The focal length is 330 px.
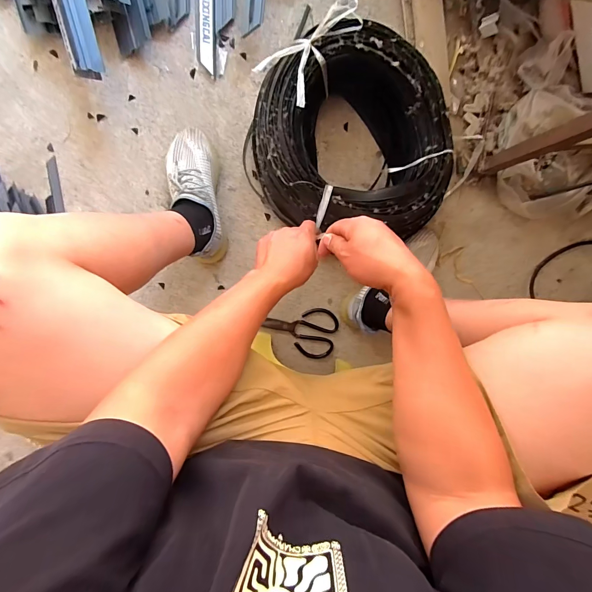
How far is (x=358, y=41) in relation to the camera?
60.0 cm

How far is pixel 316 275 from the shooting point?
2.611 ft

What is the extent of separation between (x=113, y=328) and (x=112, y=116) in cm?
60.2

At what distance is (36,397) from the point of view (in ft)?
1.030

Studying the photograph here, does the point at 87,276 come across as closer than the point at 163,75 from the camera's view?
Yes

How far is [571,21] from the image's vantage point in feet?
2.089

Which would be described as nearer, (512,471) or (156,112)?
(512,471)

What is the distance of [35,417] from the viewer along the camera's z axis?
32.0cm

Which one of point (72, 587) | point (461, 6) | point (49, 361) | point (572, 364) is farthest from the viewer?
point (461, 6)

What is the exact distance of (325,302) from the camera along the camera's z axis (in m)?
0.810

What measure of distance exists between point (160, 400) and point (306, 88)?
0.586 metres

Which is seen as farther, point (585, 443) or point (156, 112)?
point (156, 112)

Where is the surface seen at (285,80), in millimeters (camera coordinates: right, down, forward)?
(-19, -407, 620)

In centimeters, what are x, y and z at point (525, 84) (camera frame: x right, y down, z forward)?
(50.6, -46.9, 72.0)

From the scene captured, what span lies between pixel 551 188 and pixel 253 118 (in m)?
0.697

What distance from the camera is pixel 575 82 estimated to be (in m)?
0.707

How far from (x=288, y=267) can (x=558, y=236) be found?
2.348 feet

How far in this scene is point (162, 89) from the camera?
2.418 ft

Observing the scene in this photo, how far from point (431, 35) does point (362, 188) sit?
0.351 metres

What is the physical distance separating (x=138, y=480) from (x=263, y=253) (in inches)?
13.86

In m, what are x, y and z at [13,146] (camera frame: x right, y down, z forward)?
(-0.621, -0.329, 0.733)

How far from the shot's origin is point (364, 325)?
2.285ft

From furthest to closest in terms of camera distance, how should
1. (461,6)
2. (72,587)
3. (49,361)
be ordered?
1. (461,6)
2. (49,361)
3. (72,587)
